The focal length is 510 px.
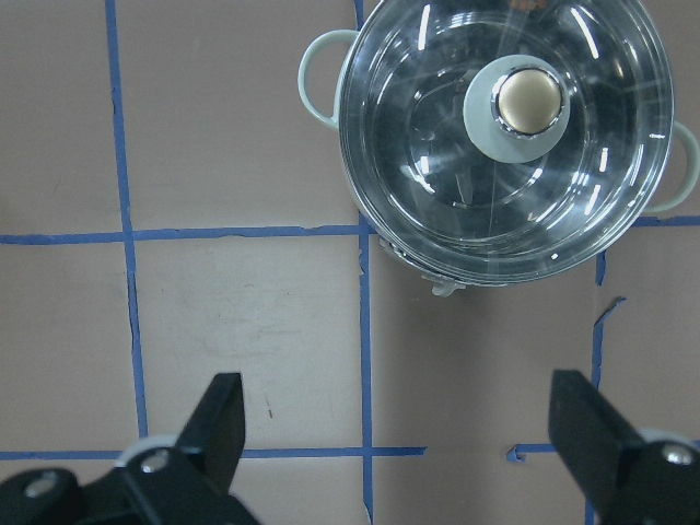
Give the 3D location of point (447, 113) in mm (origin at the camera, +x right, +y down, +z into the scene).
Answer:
(79, -132, 457)

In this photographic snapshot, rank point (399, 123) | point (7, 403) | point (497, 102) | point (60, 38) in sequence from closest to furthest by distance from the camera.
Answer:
point (497, 102) < point (399, 123) < point (60, 38) < point (7, 403)

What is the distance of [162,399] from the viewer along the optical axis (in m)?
0.537

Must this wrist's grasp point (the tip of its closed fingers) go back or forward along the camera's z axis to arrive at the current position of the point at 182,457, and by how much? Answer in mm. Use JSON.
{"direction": "back", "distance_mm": 56}

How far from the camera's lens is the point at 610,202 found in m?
0.384

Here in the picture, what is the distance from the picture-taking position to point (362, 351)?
52.8 cm

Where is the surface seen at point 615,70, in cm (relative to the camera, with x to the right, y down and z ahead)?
(19.0, -14.1, 37.9)

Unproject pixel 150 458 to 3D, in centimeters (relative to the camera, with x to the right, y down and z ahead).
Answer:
(-4.0, 3.8, 9.8)

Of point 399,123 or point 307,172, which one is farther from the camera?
point 307,172

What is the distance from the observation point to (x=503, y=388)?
531 mm

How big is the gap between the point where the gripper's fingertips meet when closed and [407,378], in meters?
0.383

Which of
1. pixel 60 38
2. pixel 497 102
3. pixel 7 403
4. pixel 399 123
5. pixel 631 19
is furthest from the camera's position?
pixel 7 403

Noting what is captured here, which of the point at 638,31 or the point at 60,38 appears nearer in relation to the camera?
the point at 638,31

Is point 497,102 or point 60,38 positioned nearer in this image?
point 497,102

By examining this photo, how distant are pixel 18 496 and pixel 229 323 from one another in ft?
1.456

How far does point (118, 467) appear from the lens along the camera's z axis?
0.099 metres

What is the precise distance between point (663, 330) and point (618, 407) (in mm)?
91

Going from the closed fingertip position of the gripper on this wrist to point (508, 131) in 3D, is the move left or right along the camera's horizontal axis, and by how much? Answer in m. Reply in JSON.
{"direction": "right", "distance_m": 0.079}

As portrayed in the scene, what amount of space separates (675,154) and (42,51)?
2.047 feet

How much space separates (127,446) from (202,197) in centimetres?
28.0

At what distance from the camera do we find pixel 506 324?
0.522 metres

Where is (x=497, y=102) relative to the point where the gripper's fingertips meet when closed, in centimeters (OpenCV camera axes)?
(7.1, -13.4, 14.8)

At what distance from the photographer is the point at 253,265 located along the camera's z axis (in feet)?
1.697

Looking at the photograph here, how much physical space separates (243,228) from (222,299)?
0.250ft

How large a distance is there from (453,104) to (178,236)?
0.294 m

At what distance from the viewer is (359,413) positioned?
53.7 centimetres

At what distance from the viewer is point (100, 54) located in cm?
49.2
